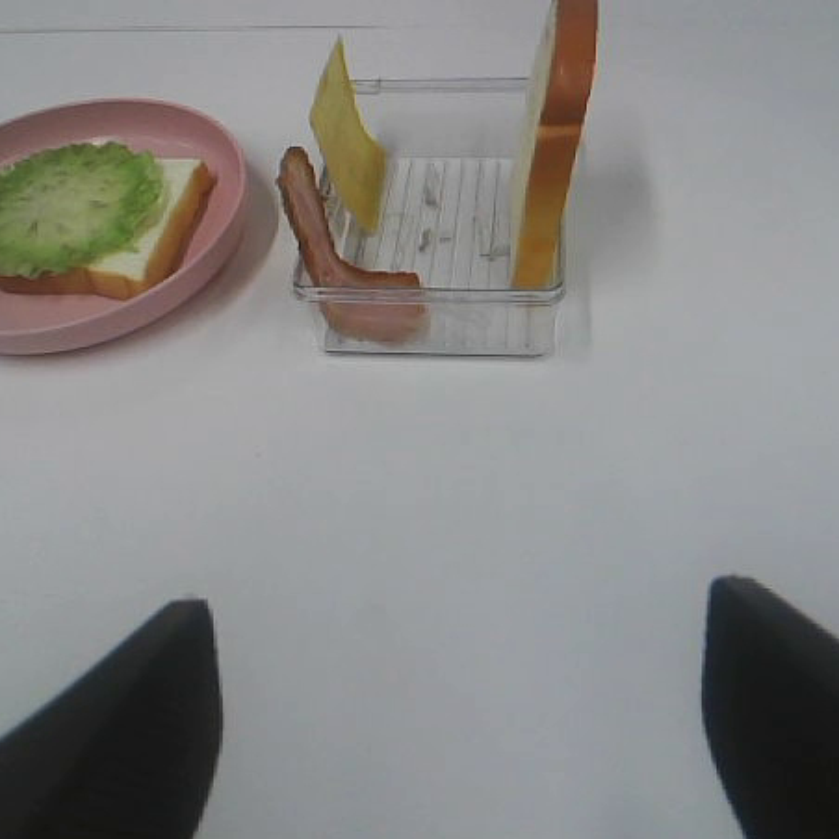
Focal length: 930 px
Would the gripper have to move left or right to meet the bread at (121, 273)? left
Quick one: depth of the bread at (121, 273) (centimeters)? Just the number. 49.5
